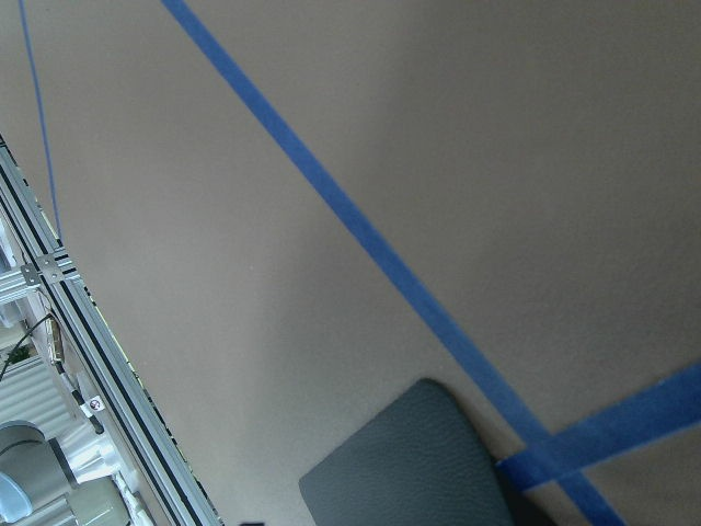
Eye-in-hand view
Could you check if the point at (669, 328) is closer to the camera than 0.04 m? Yes or no?
no
What's the distance to the point at (478, 478) from the camera position?
Somewhere near 0.156 m.
How far is the point at (478, 478) to the point at (583, 261)?
That's roughly 0.083 m.
Can you tell me whether the point at (583, 261) or the point at (58, 114) is closer to the camera?
The point at (583, 261), by the look of it.
Which is at a greater distance from the camera, the point at (535, 166) or the point at (567, 483)?
It would be the point at (567, 483).
Tell me the distance from the viewpoint to the point at (43, 238).
Depth: 1.203 m.
Estimate how far the point at (567, 483) lies from the point at (535, 166) in the physical scene.
0.085 m
